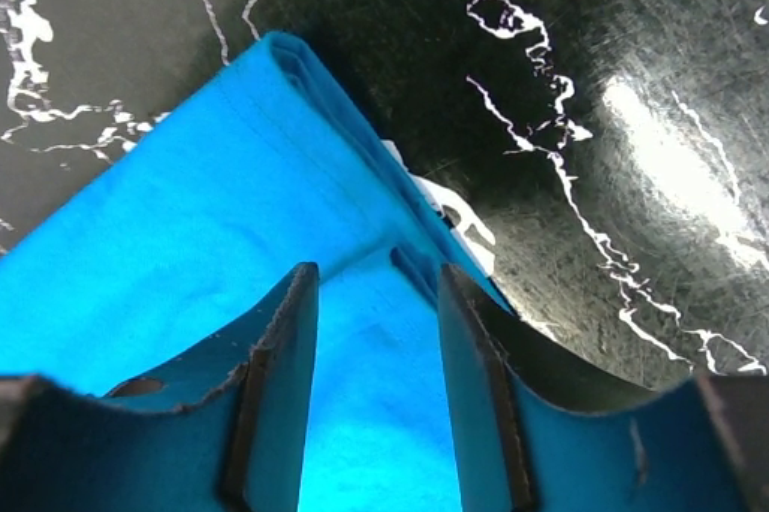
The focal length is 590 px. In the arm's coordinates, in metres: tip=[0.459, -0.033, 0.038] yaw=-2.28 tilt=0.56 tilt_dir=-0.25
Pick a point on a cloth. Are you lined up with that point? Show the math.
Cloth: pixel (265, 177)
Where the gripper would land: (394, 247)
Offset right in the picture: about -0.037 m
Offset up in the picture: about 0.018 m
Picture right, in the arm's axes = (cos(yaw), sin(yaw)) = (cos(-2.28), sin(-2.28)) = (-0.651, -0.759)
Picture up, in the arm's axes = (-sin(yaw), cos(yaw)) = (0.759, -0.651)
Move = offset right * picture right + offset up * picture up = -0.037 * (-0.651, -0.759) + 0.018 * (0.759, -0.651) = (0.038, 0.016) m
Goal = tip + move = (0.459, -0.033) + (0.038, 0.016) = (0.497, -0.017) m
Distance to move = sqrt(0.038^2 + 0.016^2) = 0.041 m
Lined up (within 0.02 m)? 0.041 >= 0.02, so no
